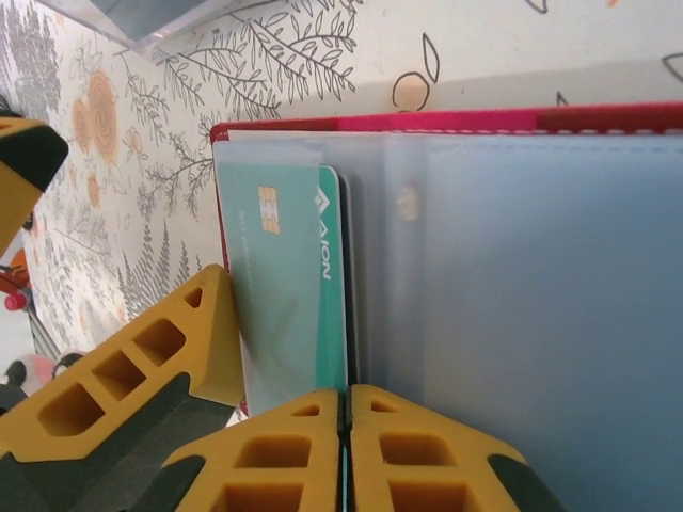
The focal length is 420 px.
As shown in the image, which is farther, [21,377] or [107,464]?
[21,377]

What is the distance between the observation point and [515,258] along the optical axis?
69 mm

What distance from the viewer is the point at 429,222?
0.08 meters

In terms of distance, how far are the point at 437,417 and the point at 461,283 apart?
2.4cm

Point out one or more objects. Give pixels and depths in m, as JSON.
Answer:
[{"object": "teal credit card", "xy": [283, 288], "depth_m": 0.105}]

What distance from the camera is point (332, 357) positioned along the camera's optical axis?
0.315 ft

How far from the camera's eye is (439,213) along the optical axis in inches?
3.03

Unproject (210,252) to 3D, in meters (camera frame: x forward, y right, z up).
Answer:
(0.160, -0.050, 0.001)

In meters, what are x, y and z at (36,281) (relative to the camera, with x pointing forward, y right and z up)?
(0.488, -0.358, -0.030)

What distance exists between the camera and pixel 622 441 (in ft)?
0.21

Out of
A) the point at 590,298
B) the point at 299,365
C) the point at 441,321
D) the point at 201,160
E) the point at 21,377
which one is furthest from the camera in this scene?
the point at 21,377

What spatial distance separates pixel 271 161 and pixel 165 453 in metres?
0.07

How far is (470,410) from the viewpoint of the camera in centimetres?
8.2

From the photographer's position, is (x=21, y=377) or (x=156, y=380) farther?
(x=21, y=377)

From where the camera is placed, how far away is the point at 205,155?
15.0 cm

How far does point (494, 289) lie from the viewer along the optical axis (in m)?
0.07

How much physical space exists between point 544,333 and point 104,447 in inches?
3.53

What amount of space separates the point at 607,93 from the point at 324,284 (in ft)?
0.20
